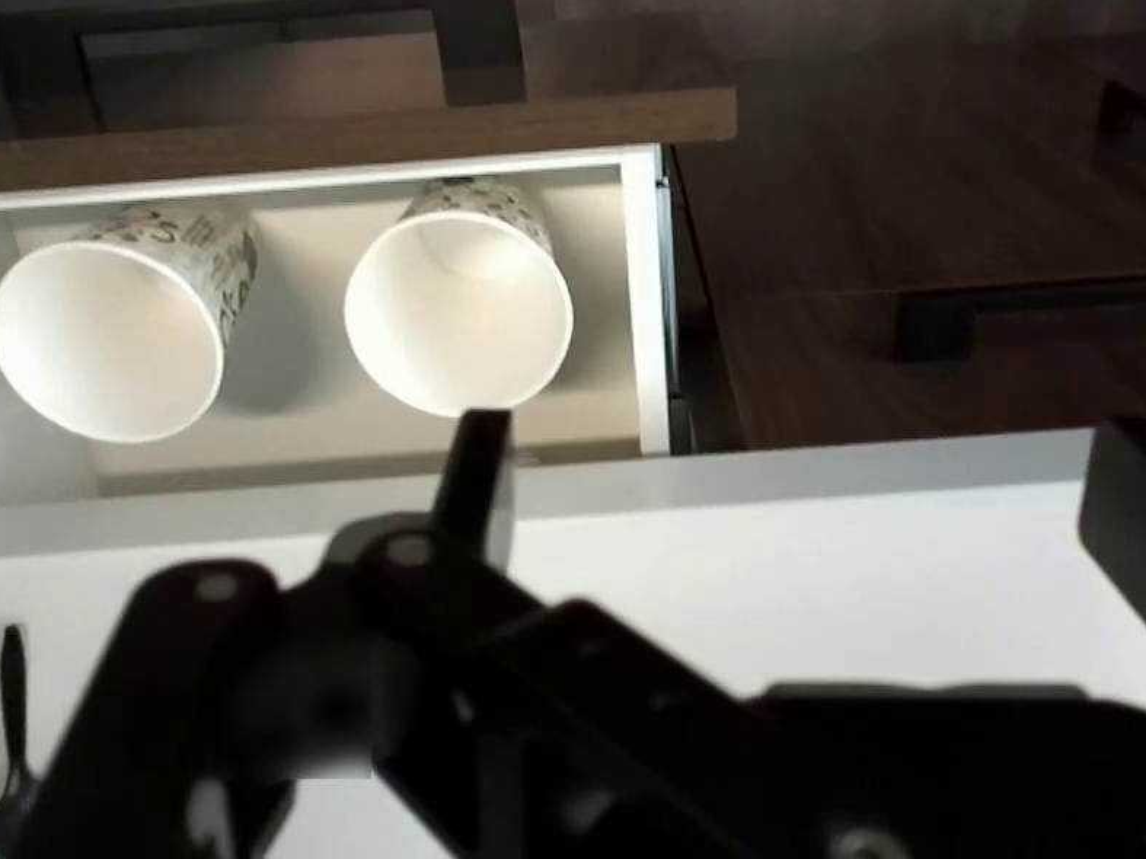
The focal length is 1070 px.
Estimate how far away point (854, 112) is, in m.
0.911
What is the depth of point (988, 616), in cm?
44.0
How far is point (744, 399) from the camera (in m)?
0.495
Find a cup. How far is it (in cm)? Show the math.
Pixel: (455, 303)
Edge pixels: (390, 227), (546, 384)
Size in the image = sqrt((546 - 390)^2 + (384 - 227)^2) = 221 px
True size ≈ 8.9 cm
Depth = focal length * true size / size in the image = 1070 * 8.9 / 221 = 43.1 cm
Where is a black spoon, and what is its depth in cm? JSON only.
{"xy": [9, 696], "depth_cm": 44.7}
